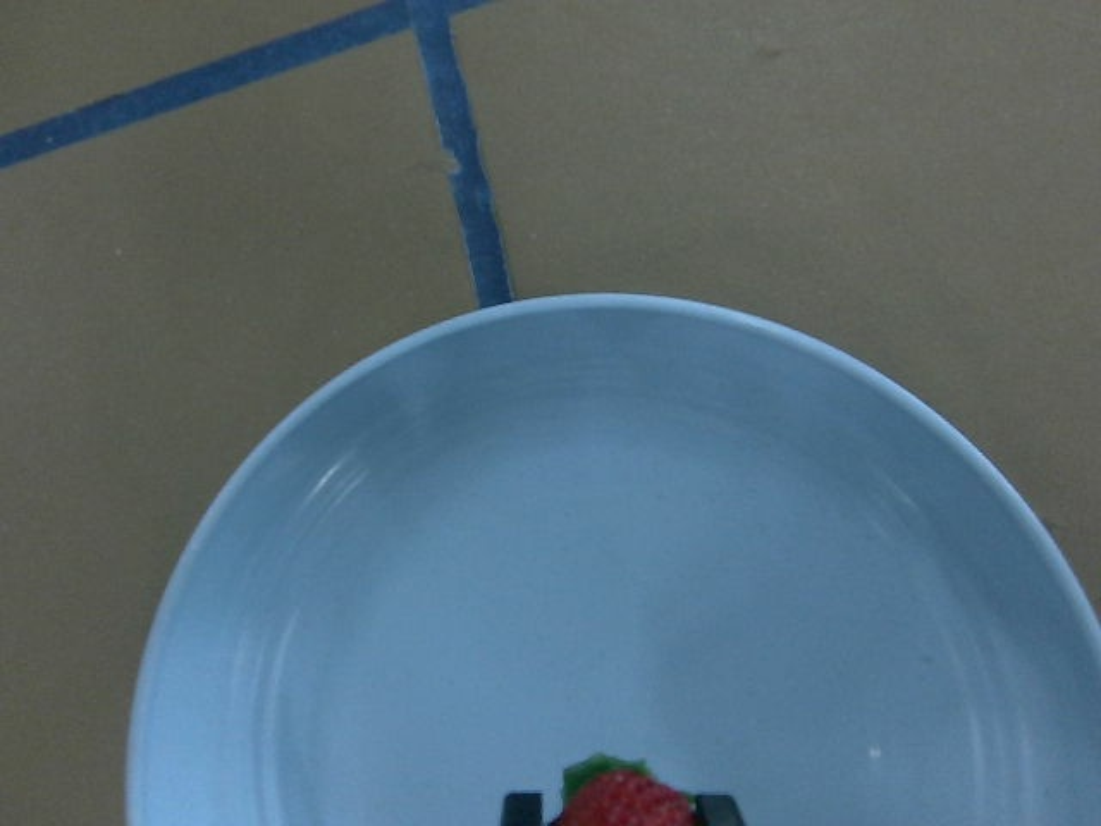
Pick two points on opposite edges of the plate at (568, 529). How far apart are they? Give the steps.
Real size ~ 18.5 cm
Opposite edges: (181, 560), (1062, 560)
Apparent size = 1062 - 181 = 881 px
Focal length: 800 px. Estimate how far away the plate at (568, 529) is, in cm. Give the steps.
Depth = focal length * real size / apparent size = 800 * 18.5 / 881 = 16.8 cm
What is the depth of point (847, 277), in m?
0.184
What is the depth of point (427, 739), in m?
0.183
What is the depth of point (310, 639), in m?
0.187
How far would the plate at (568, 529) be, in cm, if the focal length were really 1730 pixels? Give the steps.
Depth = focal length * real size / apparent size = 1730 * 18.5 / 881 = 36.3 cm
